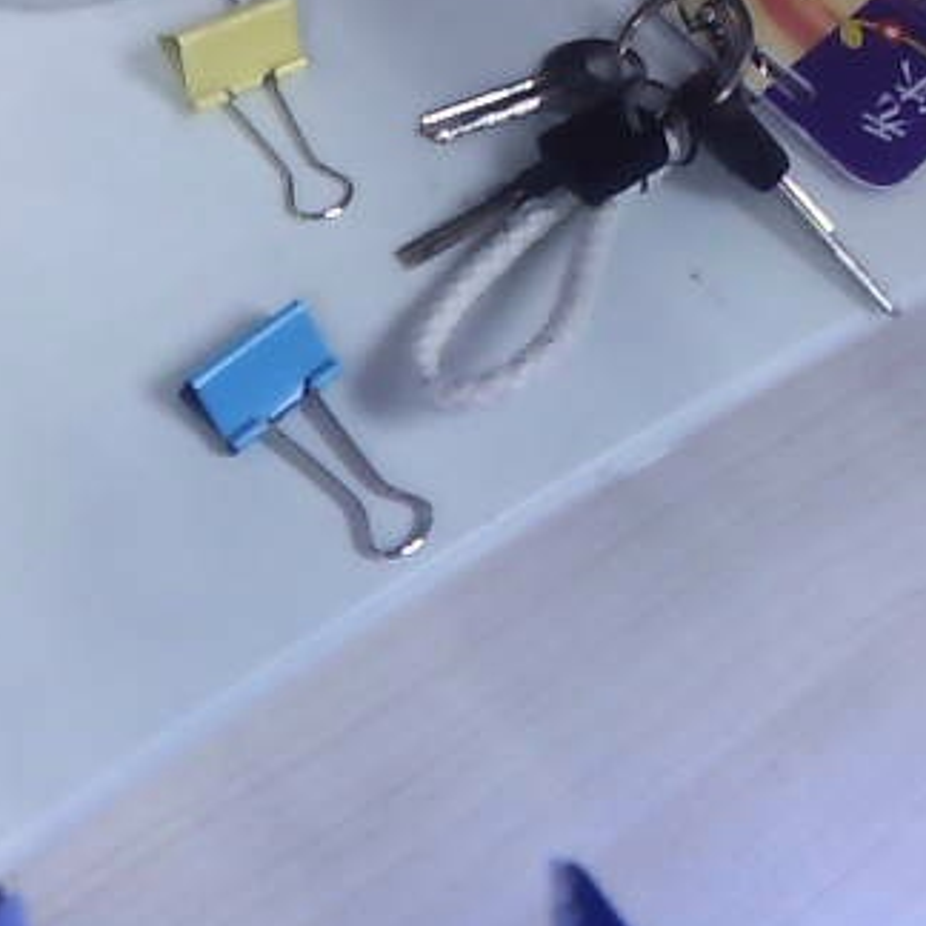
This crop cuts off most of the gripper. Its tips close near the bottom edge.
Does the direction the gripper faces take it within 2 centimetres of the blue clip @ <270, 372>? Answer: No
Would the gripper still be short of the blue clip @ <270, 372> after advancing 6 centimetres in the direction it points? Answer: Yes
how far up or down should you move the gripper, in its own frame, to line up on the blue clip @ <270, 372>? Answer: 2.8 centimetres down
